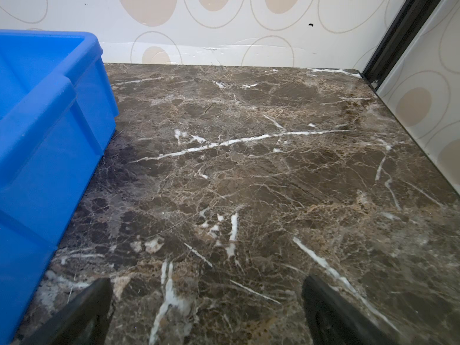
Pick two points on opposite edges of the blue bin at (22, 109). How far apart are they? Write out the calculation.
Actual size ~ 23.1 cm
Opposite edges: (22, 31), (22, 317)
Apparent size = 317 - 31 = 286 px
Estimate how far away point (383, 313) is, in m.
0.144
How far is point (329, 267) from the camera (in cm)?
16.2
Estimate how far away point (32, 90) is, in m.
0.134
